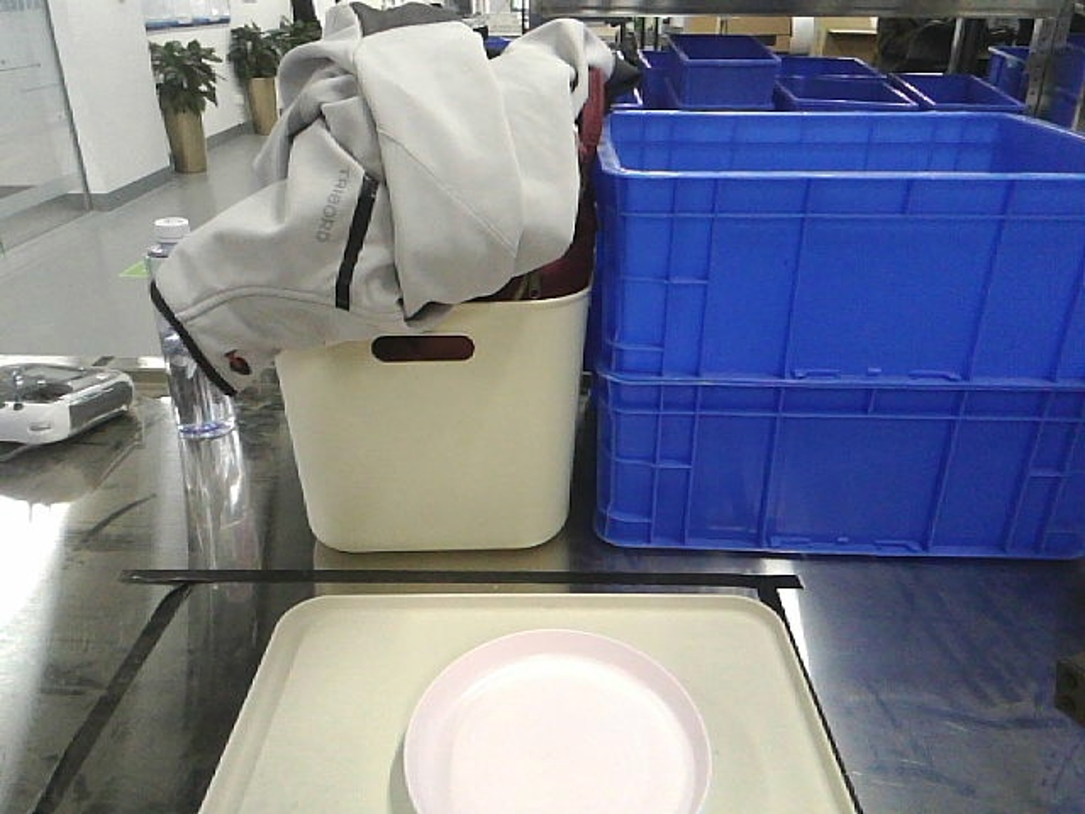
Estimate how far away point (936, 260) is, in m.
0.612
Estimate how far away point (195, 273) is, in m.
0.525
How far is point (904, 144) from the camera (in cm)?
86.1
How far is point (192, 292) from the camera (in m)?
0.525
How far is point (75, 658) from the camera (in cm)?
61.3
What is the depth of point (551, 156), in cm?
56.4
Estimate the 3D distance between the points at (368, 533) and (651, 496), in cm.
24.0
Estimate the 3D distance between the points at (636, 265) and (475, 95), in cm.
16.6
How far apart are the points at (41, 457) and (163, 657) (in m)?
0.377
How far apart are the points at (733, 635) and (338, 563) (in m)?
0.334
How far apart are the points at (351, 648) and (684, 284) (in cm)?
36.5
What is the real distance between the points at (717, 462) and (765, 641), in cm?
14.6
